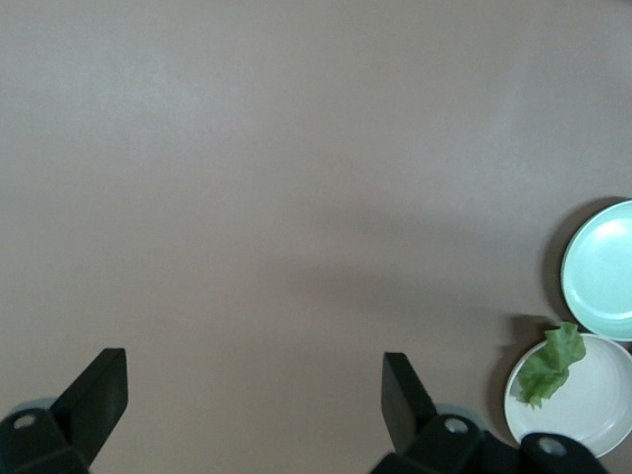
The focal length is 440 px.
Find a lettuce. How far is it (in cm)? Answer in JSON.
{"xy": [544, 372], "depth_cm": 57.6}
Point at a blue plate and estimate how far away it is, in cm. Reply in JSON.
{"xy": [598, 275], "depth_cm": 59.5}
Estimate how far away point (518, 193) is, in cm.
58.9
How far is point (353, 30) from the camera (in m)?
0.557
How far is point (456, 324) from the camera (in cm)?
61.0
